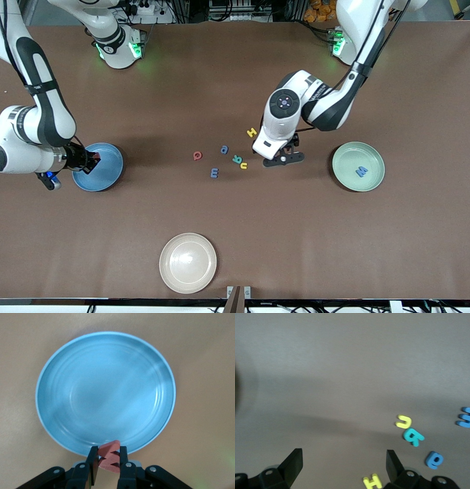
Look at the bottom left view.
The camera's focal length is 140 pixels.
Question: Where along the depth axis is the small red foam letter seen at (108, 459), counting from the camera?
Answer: 5.9 in or so.

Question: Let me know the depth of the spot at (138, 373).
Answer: I'd say 8.2 in.

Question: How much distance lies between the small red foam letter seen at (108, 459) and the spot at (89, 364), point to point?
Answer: 4.9 in

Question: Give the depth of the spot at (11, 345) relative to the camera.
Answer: Its depth is about 6.9 in.

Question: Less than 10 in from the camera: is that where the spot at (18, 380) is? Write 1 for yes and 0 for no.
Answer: 1

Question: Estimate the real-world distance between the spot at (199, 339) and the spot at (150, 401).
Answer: The distance is about 4.5 in.

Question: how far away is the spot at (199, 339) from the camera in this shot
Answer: It's roughly 8.0 in from the lens.

